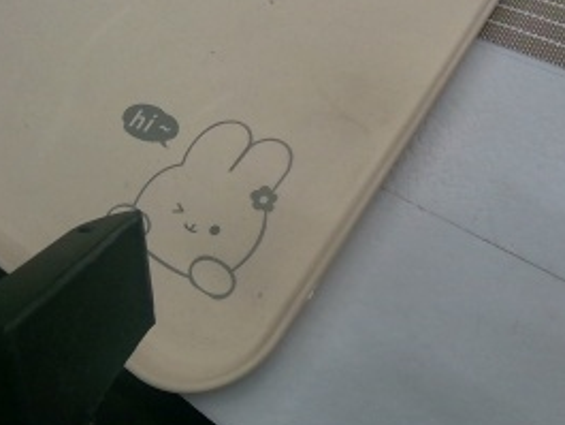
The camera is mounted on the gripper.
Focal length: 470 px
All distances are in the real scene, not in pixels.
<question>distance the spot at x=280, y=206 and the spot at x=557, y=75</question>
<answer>Around 14.0cm.</answer>
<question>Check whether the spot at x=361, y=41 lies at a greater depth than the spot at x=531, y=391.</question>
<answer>Yes.</answer>
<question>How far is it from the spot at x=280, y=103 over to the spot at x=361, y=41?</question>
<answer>Around 5.2cm.</answer>
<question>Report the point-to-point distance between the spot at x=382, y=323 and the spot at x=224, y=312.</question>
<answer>Around 5.9cm.</answer>
